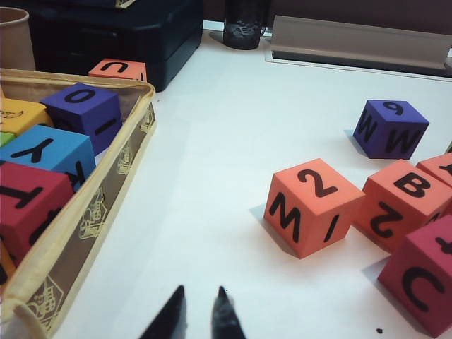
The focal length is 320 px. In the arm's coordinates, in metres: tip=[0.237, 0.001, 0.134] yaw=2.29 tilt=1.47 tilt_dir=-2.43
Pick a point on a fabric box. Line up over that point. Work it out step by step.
Fabric box: pixel (106, 191)
Where the gripper would land: below the picture
Offset right in the picture ≈ -0.088 m
Offset up in the picture ≈ 0.144 m
Picture right, in the arm's axes = (cos(yaw), sin(yaw)) = (cos(2.29), sin(2.29)) = (-0.659, 0.752)
Picture up, in the arm's axes = (-sin(yaw), cos(yaw)) = (-0.752, -0.659)
Move = offset right · picture right + offset up · picture up = -0.088 · (-0.659, 0.752) + 0.144 · (-0.752, -0.659) = (-0.050, -0.161) m
Goal = tip + move = (0.237, 0.001) + (-0.050, -0.161) = (0.187, -0.160) m
Length of the move = √((-0.050)² + (-0.161)²) = 0.169 m
Lined up before the move (within 0.02 m)? 0.169 ≥ 0.02, so no
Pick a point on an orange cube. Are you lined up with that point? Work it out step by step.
Orange cube: pixel (311, 206)
Where the gripper would land: below the picture
Offset right in the picture ≈ 0.068 m
Offset up in the picture ≈ 0.116 m
Picture right, in the arm's axes = (cos(yaw), sin(yaw)) = (cos(2.29), sin(2.29)) = (-0.659, 0.752)
Picture up, in the arm's axes = (-sin(yaw), cos(yaw)) = (-0.752, -0.659)
Move = offset right · picture right + offset up · picture up = 0.068 · (-0.659, 0.752) + 0.116 · (-0.752, -0.659) = (-0.132, -0.025) m
Goal = tip + move = (0.237, 0.001) + (-0.132, -0.025) = (0.105, -0.024) m
Length of the move = √((-0.132)² + (-0.025)²) = 0.134 m
Lined up (within 0.02 m)? 0.134 ≥ 0.02, so no
